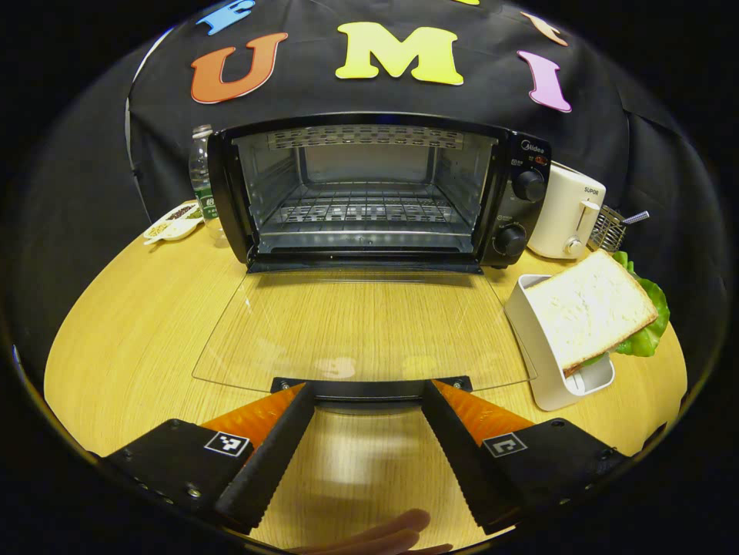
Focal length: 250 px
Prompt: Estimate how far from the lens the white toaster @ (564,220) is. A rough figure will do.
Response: 24 cm

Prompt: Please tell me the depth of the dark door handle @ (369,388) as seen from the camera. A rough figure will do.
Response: 15 cm

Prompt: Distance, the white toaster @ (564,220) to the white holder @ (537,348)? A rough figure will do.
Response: 22 cm

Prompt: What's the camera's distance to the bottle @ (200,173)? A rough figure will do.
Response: 23 cm

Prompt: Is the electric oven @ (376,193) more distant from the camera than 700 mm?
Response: no

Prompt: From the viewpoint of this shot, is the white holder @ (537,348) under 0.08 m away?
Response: no

